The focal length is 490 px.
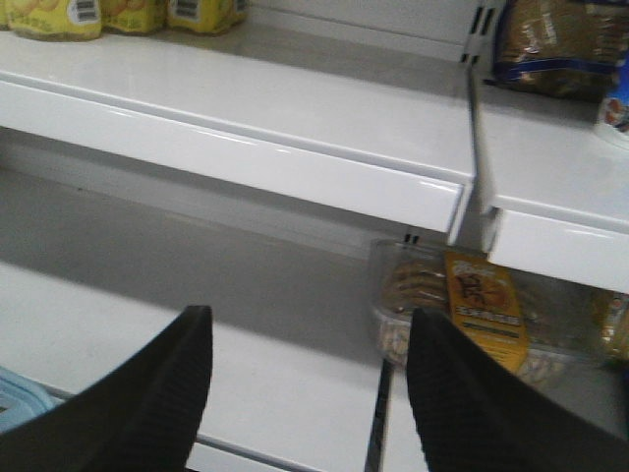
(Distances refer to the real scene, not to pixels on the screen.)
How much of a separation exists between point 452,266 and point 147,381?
52.0 centimetres

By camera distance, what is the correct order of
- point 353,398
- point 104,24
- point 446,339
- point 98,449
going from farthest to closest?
point 353,398 → point 104,24 → point 446,339 → point 98,449

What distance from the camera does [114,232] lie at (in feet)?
2.331

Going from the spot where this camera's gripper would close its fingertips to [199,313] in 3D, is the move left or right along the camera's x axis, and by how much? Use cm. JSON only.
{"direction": "left", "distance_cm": 2.6}

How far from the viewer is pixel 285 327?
58.1cm

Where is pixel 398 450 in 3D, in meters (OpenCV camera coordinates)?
(0.079, 0.213, 0.453)

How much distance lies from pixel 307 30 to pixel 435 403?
0.570 metres

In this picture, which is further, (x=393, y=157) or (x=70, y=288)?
(x=70, y=288)

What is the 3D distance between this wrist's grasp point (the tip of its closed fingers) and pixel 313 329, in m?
0.474

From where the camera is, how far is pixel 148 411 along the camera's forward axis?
74 millimetres

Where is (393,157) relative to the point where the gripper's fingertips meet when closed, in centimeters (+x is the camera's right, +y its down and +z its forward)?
(4.6, -6.7, 15.8)

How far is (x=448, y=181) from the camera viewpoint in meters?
0.273

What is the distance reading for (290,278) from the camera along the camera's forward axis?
666mm

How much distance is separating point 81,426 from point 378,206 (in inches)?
8.88

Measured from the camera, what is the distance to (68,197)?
0.783 metres

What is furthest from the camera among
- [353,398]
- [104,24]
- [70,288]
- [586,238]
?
[70,288]

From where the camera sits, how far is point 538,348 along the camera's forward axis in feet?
1.537

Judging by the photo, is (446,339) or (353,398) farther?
(353,398)

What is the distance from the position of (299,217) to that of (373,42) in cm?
27.0

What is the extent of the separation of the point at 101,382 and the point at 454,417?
6.2 centimetres

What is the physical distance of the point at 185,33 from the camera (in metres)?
0.499

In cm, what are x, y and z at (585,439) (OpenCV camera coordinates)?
(3.7, 3.0, 6.7)

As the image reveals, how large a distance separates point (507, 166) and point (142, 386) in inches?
10.12

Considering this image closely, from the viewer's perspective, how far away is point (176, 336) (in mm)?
97

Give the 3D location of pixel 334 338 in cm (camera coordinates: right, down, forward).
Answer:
(2.5, 13.9, 57.5)

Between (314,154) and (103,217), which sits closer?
(314,154)

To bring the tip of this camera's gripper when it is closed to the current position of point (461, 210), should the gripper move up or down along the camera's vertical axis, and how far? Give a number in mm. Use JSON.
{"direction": "up", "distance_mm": 36}
